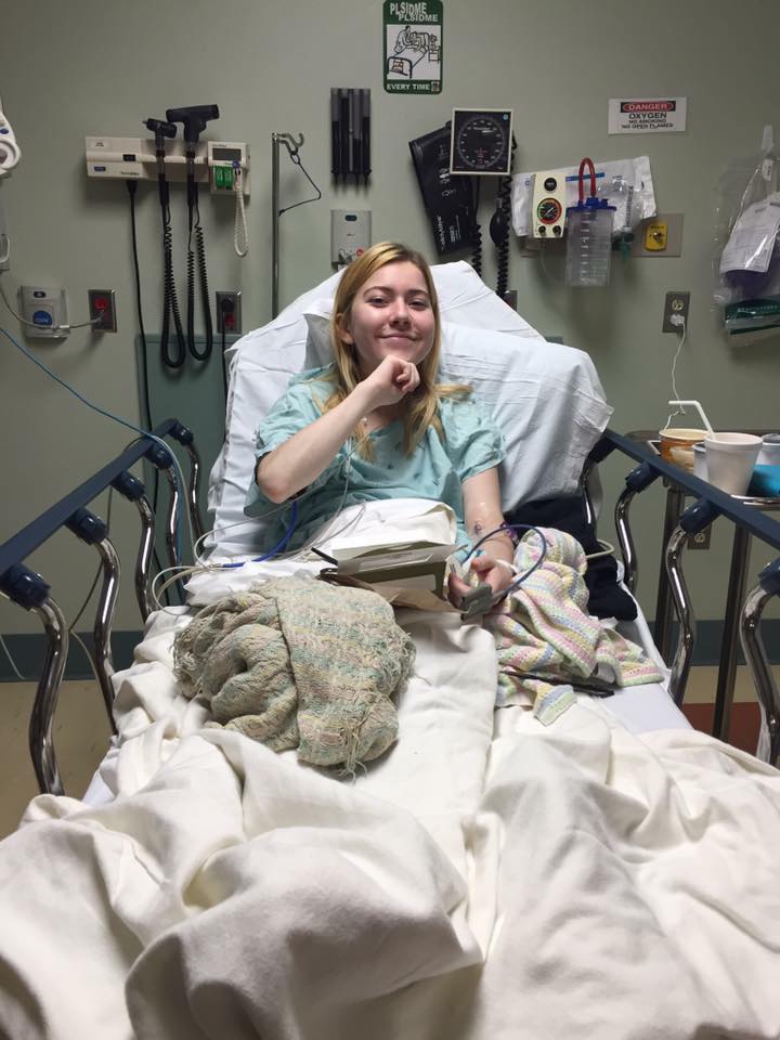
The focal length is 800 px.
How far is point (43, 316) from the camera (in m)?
2.357
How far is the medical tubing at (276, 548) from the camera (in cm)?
167.4
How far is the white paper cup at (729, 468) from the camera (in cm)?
154.0
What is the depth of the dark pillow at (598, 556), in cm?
172.0
